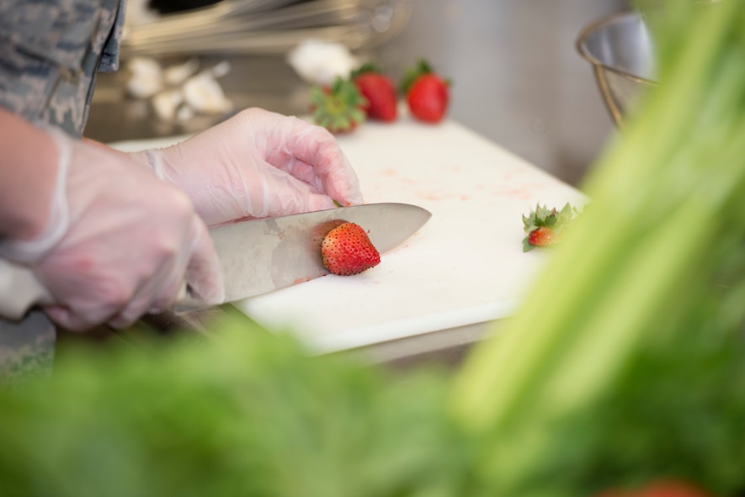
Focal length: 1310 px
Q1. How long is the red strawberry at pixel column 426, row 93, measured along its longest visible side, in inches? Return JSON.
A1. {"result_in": 2.2}

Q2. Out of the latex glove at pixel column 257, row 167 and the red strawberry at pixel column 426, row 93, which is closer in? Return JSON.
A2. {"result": "latex glove"}

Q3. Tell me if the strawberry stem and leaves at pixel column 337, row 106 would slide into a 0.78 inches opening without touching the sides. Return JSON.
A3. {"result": false}

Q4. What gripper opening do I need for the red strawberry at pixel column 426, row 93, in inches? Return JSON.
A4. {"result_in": 1.5}

